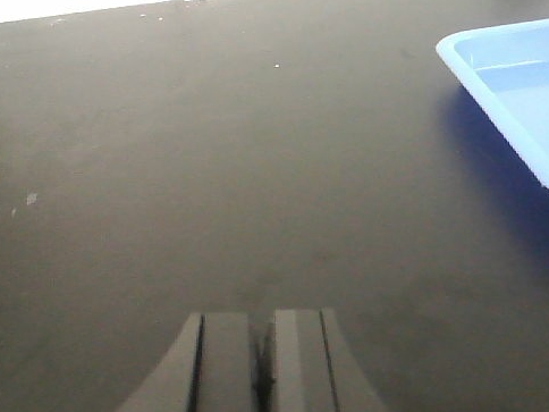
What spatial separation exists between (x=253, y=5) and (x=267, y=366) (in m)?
0.69

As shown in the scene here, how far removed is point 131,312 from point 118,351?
1.04 inches

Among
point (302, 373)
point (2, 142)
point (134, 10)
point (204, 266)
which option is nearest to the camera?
point (302, 373)

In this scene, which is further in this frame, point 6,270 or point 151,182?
point 151,182

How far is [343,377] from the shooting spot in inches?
3.55

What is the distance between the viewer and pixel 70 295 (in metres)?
0.32

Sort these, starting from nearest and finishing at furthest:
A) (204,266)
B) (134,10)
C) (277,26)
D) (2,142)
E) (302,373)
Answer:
(302,373) → (204,266) → (2,142) → (277,26) → (134,10)

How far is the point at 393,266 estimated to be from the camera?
1.009 ft

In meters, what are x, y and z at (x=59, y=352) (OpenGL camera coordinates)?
(-0.110, -0.075, -0.284)

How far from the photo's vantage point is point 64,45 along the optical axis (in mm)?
682

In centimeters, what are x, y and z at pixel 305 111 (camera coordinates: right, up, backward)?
(2.7, 7.9, -47.0)

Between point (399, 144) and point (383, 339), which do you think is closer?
point (383, 339)

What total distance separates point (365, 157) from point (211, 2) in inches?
17.94

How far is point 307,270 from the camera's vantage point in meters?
0.31

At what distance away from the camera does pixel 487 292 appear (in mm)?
284

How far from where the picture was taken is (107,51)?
0.65 m

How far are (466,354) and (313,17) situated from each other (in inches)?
19.77

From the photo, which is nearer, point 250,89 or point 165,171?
point 165,171

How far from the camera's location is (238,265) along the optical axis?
0.32 metres

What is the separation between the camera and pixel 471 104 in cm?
44.0

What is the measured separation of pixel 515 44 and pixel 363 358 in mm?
336

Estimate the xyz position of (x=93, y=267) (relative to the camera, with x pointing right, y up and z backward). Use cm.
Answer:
(-11.0, -3.7, -33.7)

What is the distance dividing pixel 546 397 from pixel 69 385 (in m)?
0.21
